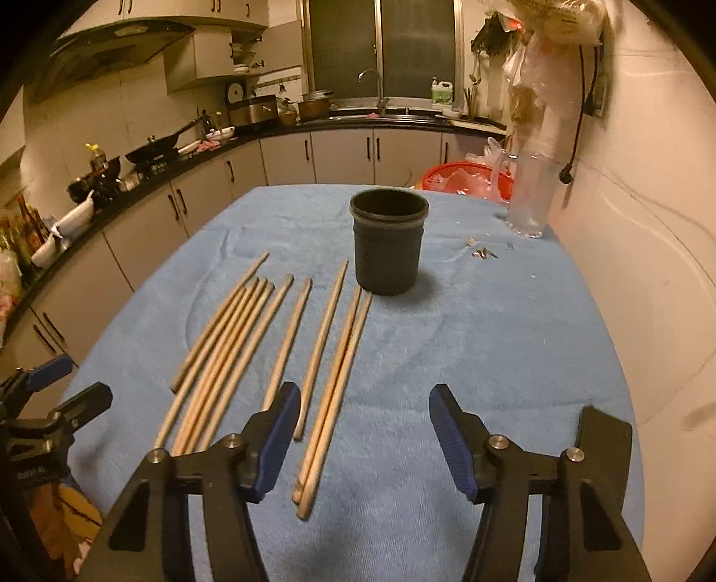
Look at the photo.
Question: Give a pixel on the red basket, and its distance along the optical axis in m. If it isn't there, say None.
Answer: (470, 177), 0.68 m

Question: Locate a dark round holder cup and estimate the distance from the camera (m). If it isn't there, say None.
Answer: (388, 241), 0.26 m

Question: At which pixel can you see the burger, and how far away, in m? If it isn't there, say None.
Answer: None

